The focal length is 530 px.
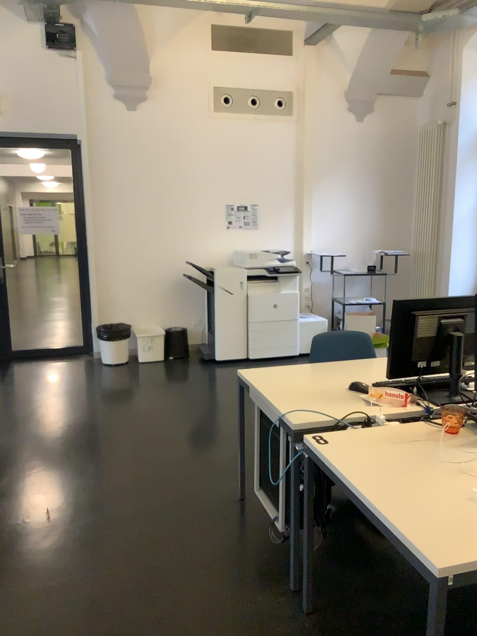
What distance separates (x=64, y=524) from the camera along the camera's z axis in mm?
2684

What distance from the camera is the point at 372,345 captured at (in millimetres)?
3283

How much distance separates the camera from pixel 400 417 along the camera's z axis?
83.2 inches

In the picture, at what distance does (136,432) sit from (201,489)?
976mm

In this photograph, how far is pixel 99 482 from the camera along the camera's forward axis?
3109 mm

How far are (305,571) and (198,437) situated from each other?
67.7 inches

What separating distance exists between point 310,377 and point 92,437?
1839 millimetres

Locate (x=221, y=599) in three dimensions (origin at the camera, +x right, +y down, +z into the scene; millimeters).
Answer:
(-67, 1171, 2164)

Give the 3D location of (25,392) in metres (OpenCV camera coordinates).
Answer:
(-1.87, 0.72, 4.68)

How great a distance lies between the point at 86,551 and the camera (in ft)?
8.09

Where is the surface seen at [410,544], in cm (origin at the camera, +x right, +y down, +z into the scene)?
(43, 58, 131)

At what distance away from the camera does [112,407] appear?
432 centimetres

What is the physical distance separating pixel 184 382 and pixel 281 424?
2830mm

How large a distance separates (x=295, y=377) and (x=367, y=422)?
0.63 meters

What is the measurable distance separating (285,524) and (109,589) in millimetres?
787

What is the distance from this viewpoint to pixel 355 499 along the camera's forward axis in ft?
5.17

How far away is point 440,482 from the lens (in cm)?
161

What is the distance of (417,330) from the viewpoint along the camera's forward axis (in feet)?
7.62
